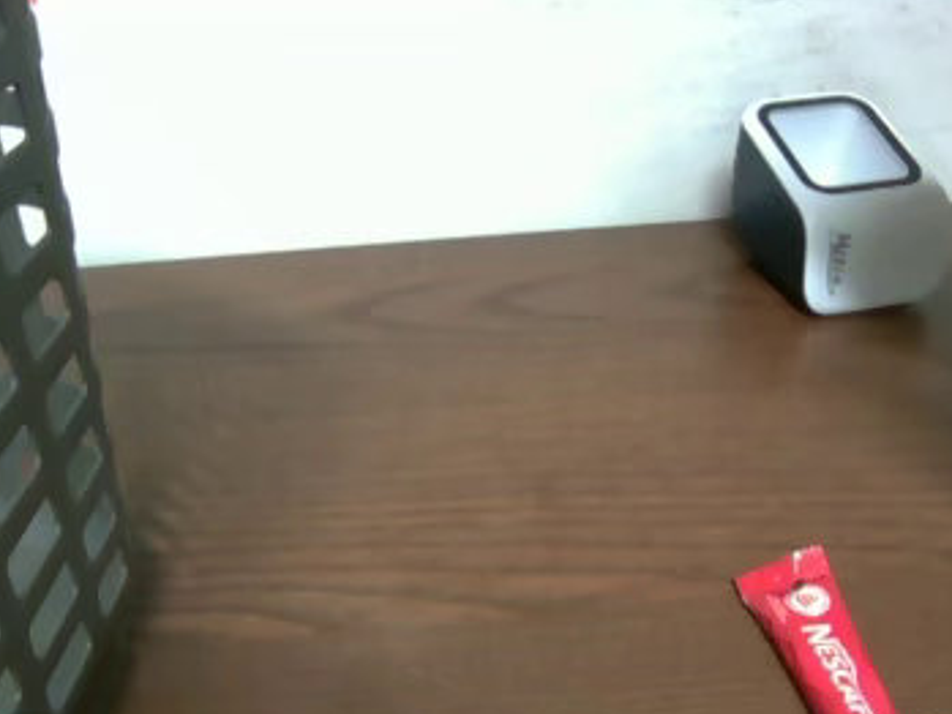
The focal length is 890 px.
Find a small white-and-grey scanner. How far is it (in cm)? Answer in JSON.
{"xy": [841, 200], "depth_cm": 45.3}
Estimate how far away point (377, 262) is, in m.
0.57
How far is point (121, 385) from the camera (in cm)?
46.5
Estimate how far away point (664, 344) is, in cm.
47.8
